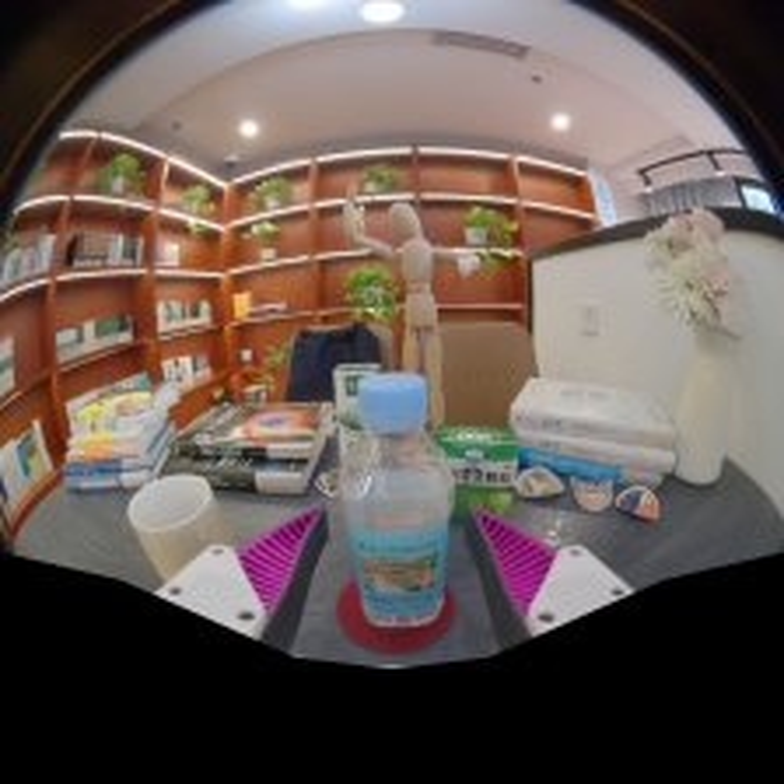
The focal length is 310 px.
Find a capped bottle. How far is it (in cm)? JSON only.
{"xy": [397, 512], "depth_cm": 12.8}
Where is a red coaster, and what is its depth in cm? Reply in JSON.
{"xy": [393, 642], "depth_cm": 15.0}
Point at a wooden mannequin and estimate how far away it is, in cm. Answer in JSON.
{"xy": [414, 274], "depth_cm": 31.7}
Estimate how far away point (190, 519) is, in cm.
15.4
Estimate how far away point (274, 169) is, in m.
1.801
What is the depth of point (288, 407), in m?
0.504
